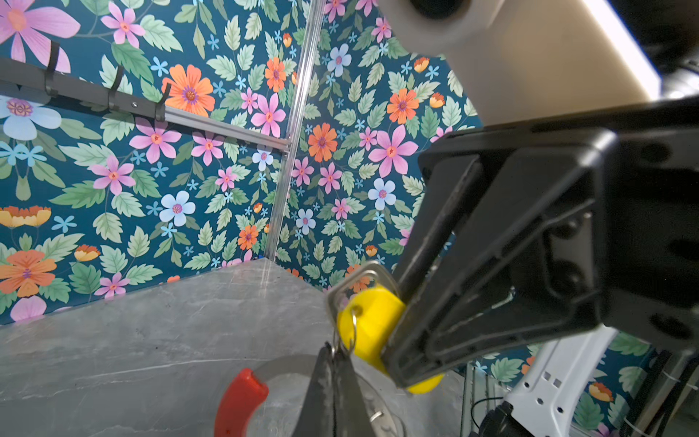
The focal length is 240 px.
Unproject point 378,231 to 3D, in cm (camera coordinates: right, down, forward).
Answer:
(13.0, 2.9, 74.5)

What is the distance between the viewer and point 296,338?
566 millimetres

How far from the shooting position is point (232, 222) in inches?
31.03

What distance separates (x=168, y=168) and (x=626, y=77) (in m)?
0.714

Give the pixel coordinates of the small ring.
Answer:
[355,327]

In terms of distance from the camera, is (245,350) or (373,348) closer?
(373,348)

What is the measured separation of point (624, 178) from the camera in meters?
0.070

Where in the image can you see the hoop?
(283,365)

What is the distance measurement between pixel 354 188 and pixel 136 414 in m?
0.652

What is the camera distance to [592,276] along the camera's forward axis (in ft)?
0.257

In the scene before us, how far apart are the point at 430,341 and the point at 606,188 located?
64 millimetres

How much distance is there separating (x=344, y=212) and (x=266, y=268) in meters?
0.318

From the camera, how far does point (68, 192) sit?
457 millimetres

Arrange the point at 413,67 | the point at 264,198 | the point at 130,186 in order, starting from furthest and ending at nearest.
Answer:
1. the point at 264,198
2. the point at 413,67
3. the point at 130,186

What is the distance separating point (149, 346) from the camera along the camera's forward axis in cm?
45.1

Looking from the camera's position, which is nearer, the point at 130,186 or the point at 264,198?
the point at 130,186

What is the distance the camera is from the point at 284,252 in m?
0.943

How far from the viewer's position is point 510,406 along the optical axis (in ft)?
1.091

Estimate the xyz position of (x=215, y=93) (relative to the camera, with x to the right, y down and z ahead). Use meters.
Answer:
(-0.303, -0.304, 0.621)
